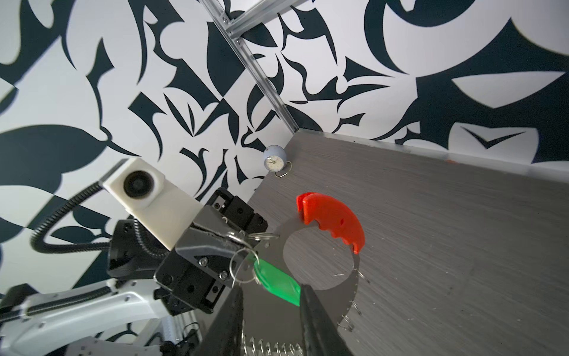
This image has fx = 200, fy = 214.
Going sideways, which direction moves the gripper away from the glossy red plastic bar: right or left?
left
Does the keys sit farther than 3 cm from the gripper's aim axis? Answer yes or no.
no
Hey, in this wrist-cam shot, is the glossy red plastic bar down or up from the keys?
up
